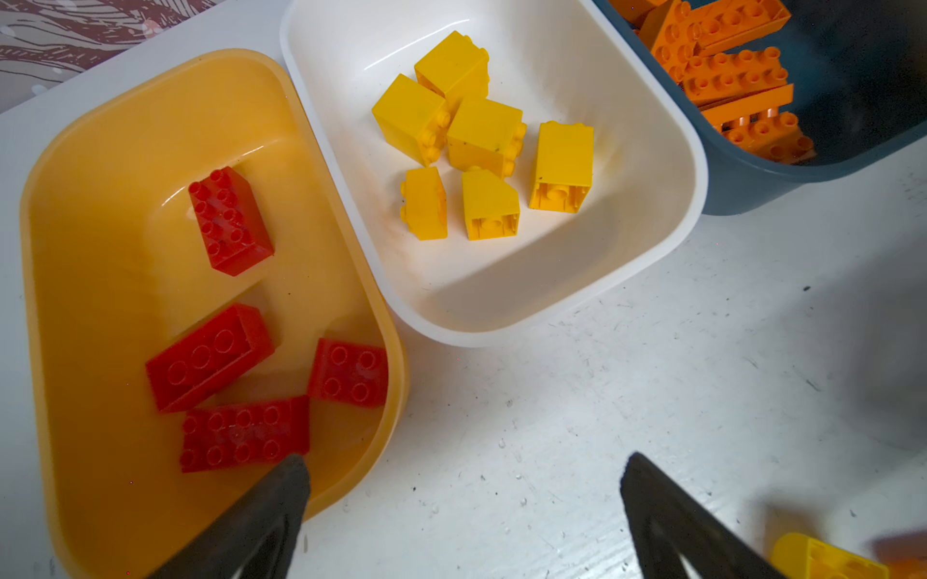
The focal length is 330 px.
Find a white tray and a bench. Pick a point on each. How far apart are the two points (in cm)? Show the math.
White tray: pixel (626, 200), depth ≈ 20.0 cm
Bench: pixel (652, 375), depth ≈ 18.9 cm
Difference across the image ≈ 9.8 cm
Depth difference = 20.0 - 18.9 = 1.1 cm
Total distance = √(difference across the image² + depth difference²) = √(9.8² + 1.1²) = 9.9 cm
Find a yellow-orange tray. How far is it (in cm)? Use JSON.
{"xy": [100, 200], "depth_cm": 21.3}
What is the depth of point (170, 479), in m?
0.179
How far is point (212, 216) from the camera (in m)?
0.216
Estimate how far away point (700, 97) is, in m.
0.213
